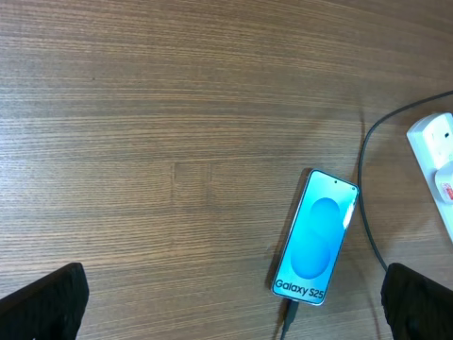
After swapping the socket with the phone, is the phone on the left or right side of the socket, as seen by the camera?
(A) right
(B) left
A

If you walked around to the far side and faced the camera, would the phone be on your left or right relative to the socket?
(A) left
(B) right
B

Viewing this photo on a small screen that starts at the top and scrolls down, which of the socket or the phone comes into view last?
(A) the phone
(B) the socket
A

